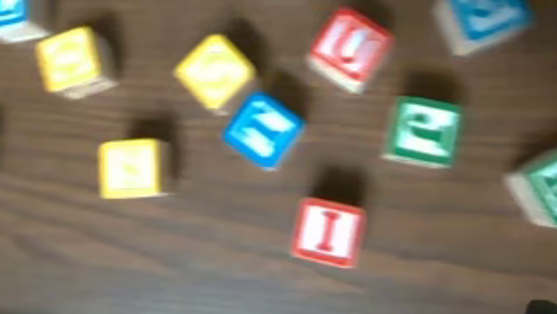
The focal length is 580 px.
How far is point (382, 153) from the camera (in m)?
0.31
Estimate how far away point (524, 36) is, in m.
0.30
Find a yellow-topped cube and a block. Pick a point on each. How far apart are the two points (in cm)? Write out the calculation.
Yellow-topped cube: pixel (215, 71), depth ≈ 30.2 cm
Block: pixel (483, 16), depth ≈ 27.7 cm
Gap in the image plane ≈ 13.2 cm
Depth gap = 30.2 − 27.7 = 2.5 cm
Total distance = √(gap in the image plane² + depth gap²) = √(13.2² + 2.5²) = 13.4 cm
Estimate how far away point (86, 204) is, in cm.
34.3
